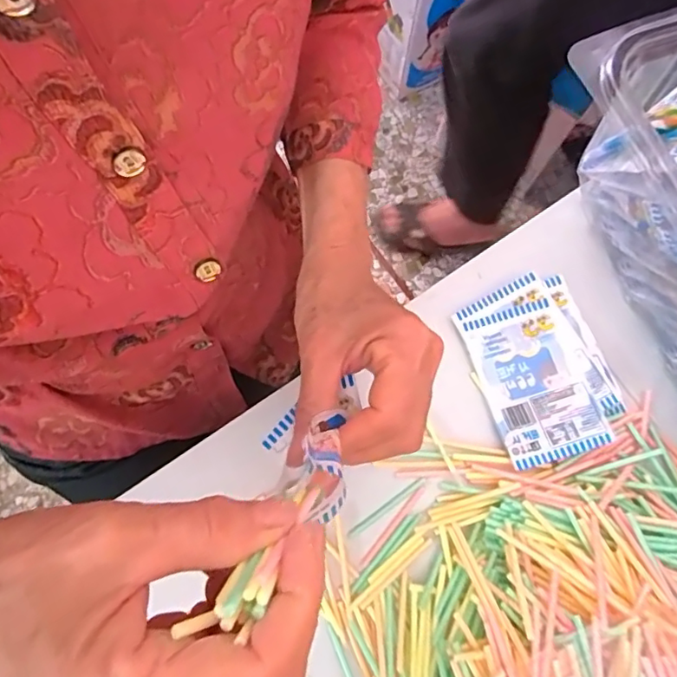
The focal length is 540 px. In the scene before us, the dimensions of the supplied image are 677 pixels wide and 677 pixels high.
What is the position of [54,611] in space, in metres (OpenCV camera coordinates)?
(-0.077, 0.073, 0.149)

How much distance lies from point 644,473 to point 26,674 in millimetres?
355

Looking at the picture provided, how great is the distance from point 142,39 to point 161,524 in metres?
0.188

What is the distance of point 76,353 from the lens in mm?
312

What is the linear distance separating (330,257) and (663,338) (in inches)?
9.83

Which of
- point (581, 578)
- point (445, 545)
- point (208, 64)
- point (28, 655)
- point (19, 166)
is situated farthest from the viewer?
point (445, 545)

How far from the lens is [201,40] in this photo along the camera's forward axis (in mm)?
222

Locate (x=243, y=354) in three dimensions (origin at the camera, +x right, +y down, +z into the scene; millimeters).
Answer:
(-78, 11, 437)

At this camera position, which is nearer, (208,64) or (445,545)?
(208,64)

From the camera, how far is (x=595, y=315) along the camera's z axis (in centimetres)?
39.9

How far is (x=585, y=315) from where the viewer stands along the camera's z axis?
40.0 centimetres

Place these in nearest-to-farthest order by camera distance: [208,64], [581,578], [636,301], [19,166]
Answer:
1. [19,166]
2. [208,64]
3. [581,578]
4. [636,301]

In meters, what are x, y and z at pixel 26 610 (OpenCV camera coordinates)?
(-0.085, 0.073, 0.149)

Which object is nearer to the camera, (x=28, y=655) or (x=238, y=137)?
(x=28, y=655)

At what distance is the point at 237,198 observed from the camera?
11.42 inches

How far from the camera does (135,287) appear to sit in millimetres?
277

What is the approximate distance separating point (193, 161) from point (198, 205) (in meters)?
0.023

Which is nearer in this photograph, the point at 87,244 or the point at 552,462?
the point at 87,244

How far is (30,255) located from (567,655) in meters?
0.329

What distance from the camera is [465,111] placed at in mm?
659

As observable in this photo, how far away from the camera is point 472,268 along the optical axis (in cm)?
41.1

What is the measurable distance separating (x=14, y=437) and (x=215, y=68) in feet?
1.126

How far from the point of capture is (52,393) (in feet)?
1.208
